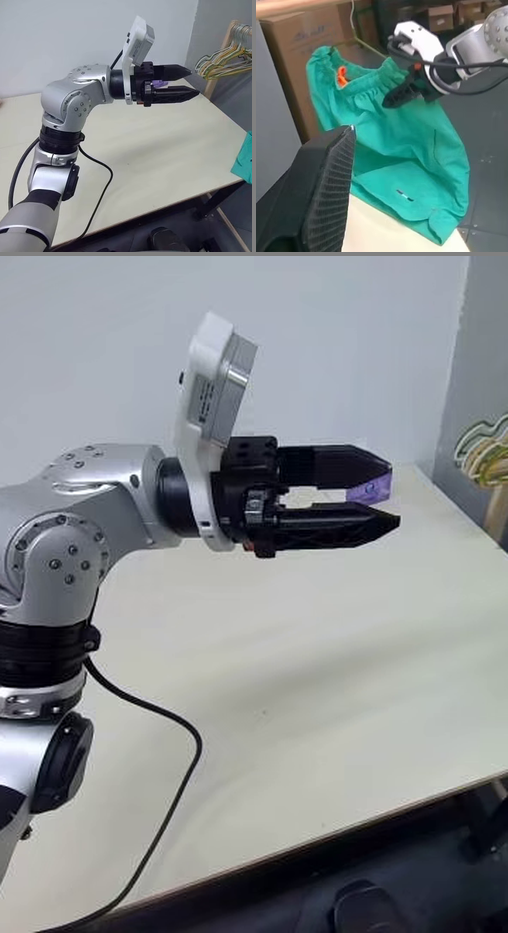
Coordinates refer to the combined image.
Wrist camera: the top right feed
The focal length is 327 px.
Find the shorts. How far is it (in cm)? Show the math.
Position in the image: (394, 146)
Edge pixels: (358, 65), (443, 244)
Size in pixels = √((443 - 358)² + (244 - 65)²) = 198 px
Real size ≈ 29.1 cm
Depth = focal length × real size / size in pixels = 327 × 29.1 / 198 = 48.1 cm
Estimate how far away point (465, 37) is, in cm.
40.3
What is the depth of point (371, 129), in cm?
50.8
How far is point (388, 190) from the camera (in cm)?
51.5
